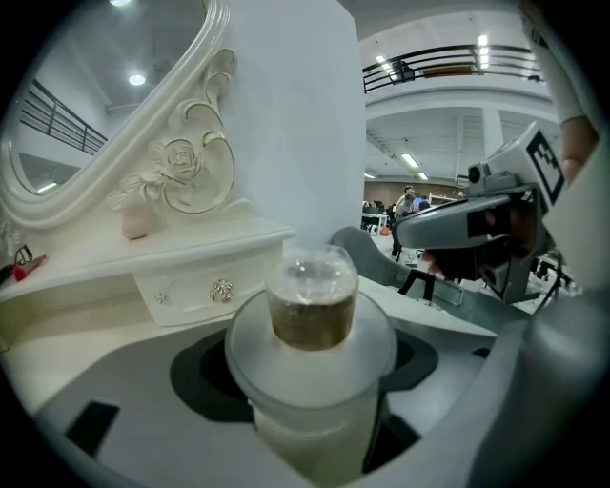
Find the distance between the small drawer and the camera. 12.8 centimeters.
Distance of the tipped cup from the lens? Not in the image.
